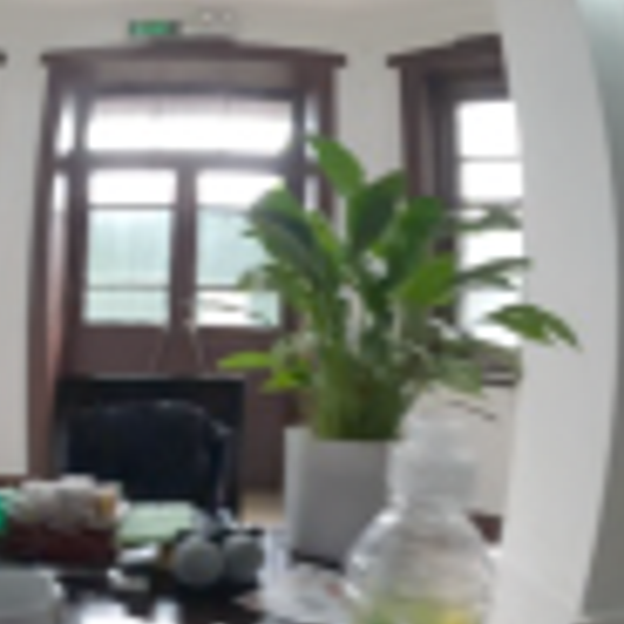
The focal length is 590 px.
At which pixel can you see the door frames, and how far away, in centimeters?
(186,186), 415.8 centimeters

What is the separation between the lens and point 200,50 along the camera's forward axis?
12.712 ft

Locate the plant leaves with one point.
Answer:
[369, 308]

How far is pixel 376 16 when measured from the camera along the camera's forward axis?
4.011 metres

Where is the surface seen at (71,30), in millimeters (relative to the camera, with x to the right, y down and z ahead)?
(-1600, -2189, 3747)

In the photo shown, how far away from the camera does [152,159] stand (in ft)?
13.533

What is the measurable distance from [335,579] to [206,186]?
13.019 ft

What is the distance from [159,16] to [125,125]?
894 millimetres

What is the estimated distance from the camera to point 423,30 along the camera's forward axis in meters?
3.899

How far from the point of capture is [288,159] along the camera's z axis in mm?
4289

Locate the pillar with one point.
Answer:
(620, 322)

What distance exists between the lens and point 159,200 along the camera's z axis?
13.577 ft

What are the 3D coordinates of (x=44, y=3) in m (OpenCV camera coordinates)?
(-1.731, -2.375, 3.527)

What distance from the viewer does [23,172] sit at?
367.8 cm

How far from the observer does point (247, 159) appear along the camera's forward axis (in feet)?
13.960
